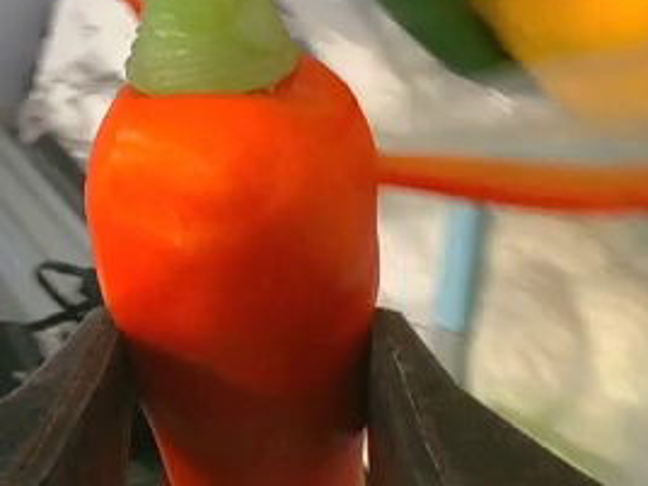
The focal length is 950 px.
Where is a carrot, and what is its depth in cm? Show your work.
Location: (233, 153)
Edge pixels: (87, 219), (377, 203)
Size in pixels = sqrt((377 - 87)^2 + (219 - 203)^2) = 290 px
Real size ≈ 3.7 cm
Distance = focal length * real size / size in pixels = 950 * 3.7 / 290 = 12.1 cm
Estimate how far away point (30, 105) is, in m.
0.684
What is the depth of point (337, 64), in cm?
46.5
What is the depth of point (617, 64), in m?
0.225
